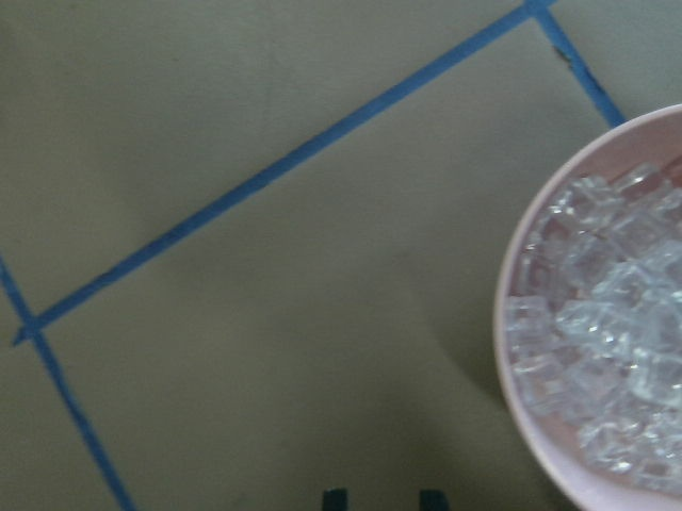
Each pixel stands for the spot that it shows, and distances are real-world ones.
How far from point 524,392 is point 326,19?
0.26 meters

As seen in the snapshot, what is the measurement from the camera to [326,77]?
328 millimetres

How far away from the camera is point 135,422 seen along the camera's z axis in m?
0.33

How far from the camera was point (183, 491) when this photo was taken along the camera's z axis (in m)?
0.33

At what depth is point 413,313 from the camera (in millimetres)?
316

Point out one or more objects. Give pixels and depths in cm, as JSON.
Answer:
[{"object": "ice", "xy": [607, 320], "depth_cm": 24.5}]

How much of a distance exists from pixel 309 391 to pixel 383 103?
194 millimetres

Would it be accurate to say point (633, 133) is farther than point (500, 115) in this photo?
No

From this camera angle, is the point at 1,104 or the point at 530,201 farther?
the point at 1,104

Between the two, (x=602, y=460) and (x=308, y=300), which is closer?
(x=602, y=460)

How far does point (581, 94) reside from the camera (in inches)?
12.22

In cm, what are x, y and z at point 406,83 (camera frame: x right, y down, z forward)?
(4.2, -11.2, 32.2)

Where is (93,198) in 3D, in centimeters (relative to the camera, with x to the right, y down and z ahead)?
(-17.3, -3.8, 34.2)

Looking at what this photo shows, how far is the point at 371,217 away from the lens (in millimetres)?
321

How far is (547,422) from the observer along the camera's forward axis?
0.840 ft

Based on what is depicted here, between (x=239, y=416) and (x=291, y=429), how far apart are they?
1.41 inches

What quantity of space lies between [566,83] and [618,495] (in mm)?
239

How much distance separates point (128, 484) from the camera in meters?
0.33
